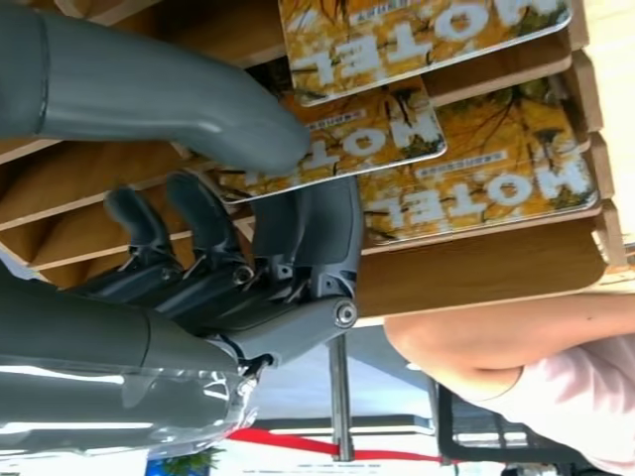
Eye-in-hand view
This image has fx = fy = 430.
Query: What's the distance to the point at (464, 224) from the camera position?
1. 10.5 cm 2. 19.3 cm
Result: 1
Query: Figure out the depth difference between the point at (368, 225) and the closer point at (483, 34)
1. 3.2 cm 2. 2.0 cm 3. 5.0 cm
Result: 1
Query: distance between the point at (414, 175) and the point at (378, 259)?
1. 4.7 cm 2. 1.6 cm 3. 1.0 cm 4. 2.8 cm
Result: 1
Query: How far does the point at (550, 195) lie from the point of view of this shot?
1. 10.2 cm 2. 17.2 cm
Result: 1
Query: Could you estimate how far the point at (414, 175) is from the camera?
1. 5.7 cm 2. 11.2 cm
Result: 2
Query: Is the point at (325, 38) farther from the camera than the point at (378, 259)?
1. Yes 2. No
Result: 2
